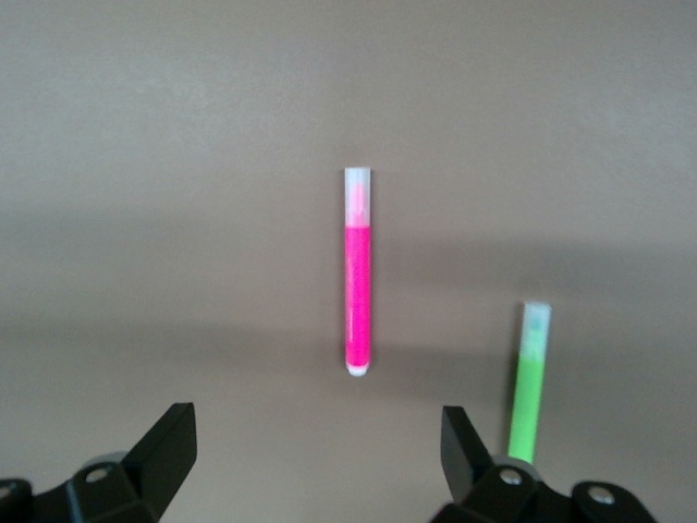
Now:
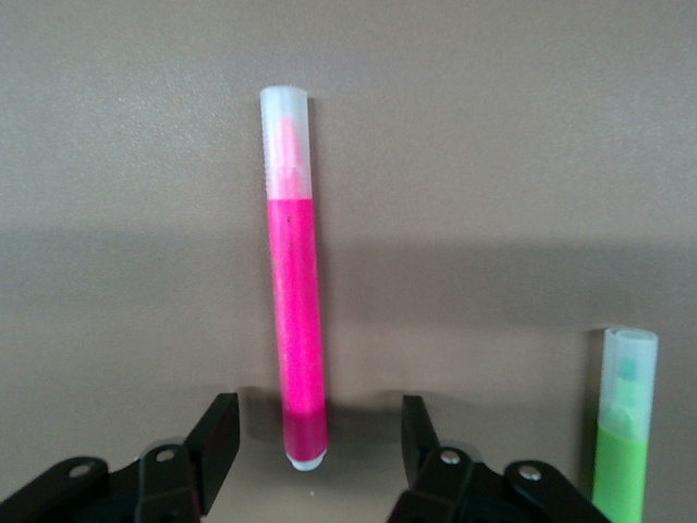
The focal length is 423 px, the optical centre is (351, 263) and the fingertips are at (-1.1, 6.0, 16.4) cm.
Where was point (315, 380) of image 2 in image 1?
[366, 324]
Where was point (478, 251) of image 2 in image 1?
[459, 254]
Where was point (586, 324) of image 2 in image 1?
[515, 299]
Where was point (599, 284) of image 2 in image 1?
[522, 277]
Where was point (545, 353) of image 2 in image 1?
[492, 315]
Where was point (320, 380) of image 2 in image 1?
[369, 325]
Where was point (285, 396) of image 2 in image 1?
[349, 332]
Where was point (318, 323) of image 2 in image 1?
[369, 294]
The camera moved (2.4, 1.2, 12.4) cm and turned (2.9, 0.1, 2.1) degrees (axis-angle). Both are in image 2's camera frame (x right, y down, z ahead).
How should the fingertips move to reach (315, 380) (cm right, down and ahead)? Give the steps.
Match in image 1: (366, 324)
Lens distortion: small
Corrected for the turn = (366, 324) rotated by (-2.9, -0.1, -2.1) degrees = (368, 345)
Disparity in x = 368 - 315 = 53 px
Pixels from centre = 368 - 351 = 17 px
Depth = (focal length * move right - pixels from centre * move ahead) / disparity = (423 * 2.4 - 17 * 12.4) / 53 = (1015.2 - 210.8) / 53 = 804.4 / 53 = 15.2 cm
Right of the camera = (x - centre x) * depth / focal length = (315 - 351) * 15.2 / 423 = -1.3 cm
Down from the camera = (y - centre y) * depth / focal length = (380 - 263) * 15.2 / 423 = 4.2 cm
From the fingertips = (right, down, depth) - fingertips = (-1.3, 4.2, 15.2) - (-1.1, 6.0, 16.4) = (-0.2, -1.8, -1.2) cm
Between the fingers? no
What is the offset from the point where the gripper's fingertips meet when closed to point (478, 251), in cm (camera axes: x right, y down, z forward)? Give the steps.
Match in image 1: (459, 254)
Lens distortion: small
Corrected for the turn = (459, 254) rotated by (-2.9, -0.1, -2.1) degrees = (458, 271)
Disparity in x = 458 - 478 = -20 px
Pixels from centre = 458 - 351 = 107 px
Depth = (focal length * move right - pixels from centre * move ahead) / disparity = (423 * 2.4 - 107 * 12.4) / (-20) = (1015.2 - 1326.8) / (-20) = -311.6 / (-20) = 15.6 cm
Right of the camera = (x - centre x) * depth / focal length = (478 - 351) * 15.6 / 423 = 4.7 cm
Down from the camera = (y - centre y) * depth / focal length = (251 - 263) * 15.6 / 423 = -0.4 cm
From the fingertips = (right, down, depth) - fingertips = (4.7, -0.4, 15.6) - (-1.1, 6.0, 16.4) = (5.8, -6.4, -0.8) cm
Between the fingers? no
